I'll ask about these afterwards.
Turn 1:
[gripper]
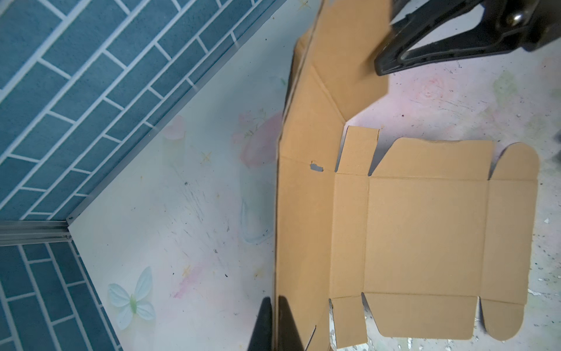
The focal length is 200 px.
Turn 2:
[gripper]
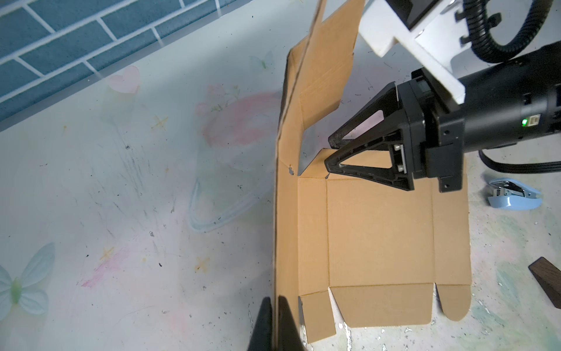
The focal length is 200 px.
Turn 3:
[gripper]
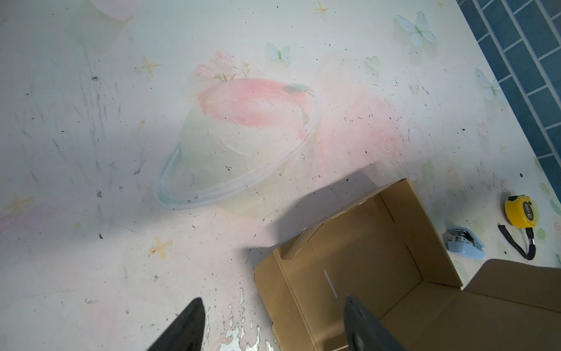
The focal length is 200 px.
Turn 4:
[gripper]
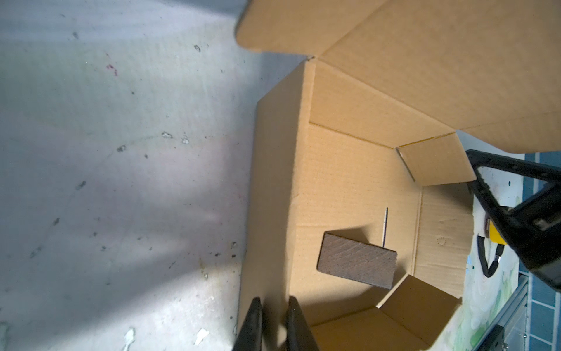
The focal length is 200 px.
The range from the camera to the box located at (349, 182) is 0.164 m.
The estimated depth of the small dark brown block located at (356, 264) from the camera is 0.157 m.
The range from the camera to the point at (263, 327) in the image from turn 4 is 0.084 m.
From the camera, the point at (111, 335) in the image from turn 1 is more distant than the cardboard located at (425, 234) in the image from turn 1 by 0.115 m.
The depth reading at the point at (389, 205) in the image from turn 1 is 0.270 m.
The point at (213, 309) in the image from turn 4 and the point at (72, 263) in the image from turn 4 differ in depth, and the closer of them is the point at (72, 263) in the image from turn 4.
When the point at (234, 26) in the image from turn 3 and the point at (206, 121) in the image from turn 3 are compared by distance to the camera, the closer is the point at (206, 121) in the image from turn 3.
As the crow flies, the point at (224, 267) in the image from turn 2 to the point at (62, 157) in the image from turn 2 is 0.301 m.
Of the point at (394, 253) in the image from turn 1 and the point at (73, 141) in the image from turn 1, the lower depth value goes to the point at (394, 253) in the image from turn 1.
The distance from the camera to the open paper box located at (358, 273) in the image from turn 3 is 0.278 m.
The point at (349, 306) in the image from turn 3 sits 0.085 m from the camera.
